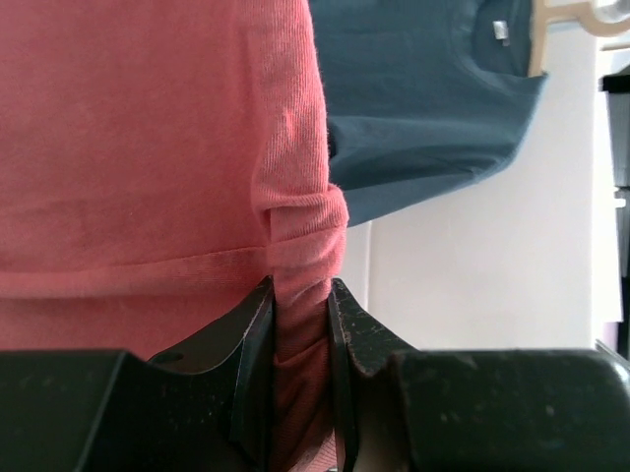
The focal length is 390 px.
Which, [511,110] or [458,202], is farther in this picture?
[458,202]

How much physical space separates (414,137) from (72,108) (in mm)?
431

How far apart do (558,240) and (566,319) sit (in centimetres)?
14.1

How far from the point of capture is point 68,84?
0.550 ft

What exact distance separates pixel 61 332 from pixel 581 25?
0.653m

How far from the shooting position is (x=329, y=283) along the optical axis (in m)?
0.121

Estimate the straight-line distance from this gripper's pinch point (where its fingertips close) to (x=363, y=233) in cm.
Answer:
62.5

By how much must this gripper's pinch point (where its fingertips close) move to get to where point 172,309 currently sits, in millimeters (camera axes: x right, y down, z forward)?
(-53, 11, 8)

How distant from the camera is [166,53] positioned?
16.4 centimetres

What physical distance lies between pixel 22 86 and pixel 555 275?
76.1 centimetres

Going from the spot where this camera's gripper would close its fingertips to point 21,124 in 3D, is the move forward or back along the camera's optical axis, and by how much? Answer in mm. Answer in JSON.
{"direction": "forward", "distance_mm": 20}

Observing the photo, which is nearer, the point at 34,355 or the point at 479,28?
the point at 34,355

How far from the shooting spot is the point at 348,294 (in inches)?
4.67

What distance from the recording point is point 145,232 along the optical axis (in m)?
0.161

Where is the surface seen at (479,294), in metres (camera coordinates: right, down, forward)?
(0.302, 0.099, 0.715)

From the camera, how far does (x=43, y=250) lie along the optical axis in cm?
16.7

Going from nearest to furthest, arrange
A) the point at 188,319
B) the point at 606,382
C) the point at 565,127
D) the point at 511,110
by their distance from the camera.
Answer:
the point at 606,382, the point at 188,319, the point at 511,110, the point at 565,127

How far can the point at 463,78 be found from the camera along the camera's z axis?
52.9 centimetres

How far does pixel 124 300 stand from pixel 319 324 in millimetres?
91

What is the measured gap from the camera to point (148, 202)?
162mm

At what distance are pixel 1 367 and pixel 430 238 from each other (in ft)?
2.432

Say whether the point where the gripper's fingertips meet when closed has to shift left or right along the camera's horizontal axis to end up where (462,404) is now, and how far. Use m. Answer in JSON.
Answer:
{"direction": "right", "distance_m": 0.017}

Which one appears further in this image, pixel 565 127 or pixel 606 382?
pixel 565 127

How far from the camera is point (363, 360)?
2.72 inches

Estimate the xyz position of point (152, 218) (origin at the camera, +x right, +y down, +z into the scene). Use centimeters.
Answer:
(-6.9, -1.0, 16.1)

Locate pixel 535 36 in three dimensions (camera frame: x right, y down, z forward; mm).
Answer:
(292, -274, 510)

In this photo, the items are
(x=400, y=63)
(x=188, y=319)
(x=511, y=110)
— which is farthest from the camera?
(x=400, y=63)
